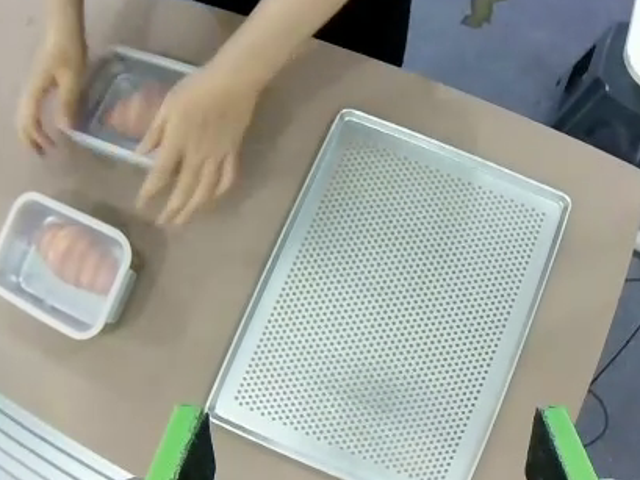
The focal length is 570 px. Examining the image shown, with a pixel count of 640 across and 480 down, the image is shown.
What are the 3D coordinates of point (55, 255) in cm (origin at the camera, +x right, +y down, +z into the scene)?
(-32.4, 1.7, 64.3)

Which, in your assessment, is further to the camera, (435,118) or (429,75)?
(429,75)

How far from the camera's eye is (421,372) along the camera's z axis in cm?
61.9

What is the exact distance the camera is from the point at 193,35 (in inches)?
29.18

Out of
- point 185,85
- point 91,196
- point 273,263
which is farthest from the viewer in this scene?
point 91,196

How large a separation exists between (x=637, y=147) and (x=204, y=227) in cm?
112.4

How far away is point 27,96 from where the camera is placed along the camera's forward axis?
62.6 cm

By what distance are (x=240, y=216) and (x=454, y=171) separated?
0.26m

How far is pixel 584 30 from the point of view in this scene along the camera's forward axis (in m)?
1.67

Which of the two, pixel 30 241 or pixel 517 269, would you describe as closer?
pixel 517 269

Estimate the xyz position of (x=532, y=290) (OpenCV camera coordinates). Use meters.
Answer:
(0.247, 0.058, 0.625)

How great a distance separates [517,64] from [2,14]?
4.755 ft

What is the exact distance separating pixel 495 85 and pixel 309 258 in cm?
123.7

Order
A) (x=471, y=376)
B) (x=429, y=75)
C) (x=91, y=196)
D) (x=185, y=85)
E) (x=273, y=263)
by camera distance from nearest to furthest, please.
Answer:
(x=185, y=85) < (x=471, y=376) < (x=273, y=263) < (x=91, y=196) < (x=429, y=75)

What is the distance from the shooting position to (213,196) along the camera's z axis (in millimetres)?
618

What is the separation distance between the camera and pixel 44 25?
77.6 centimetres

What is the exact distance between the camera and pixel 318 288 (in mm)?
650

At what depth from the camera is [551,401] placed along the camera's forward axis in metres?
0.60

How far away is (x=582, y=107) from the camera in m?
1.27

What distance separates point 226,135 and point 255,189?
0.394 ft

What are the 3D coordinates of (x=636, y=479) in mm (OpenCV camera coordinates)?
(903, 692, 1351)

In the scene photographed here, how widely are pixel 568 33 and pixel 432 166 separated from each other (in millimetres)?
1345

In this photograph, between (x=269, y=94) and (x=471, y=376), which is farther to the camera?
(x=269, y=94)
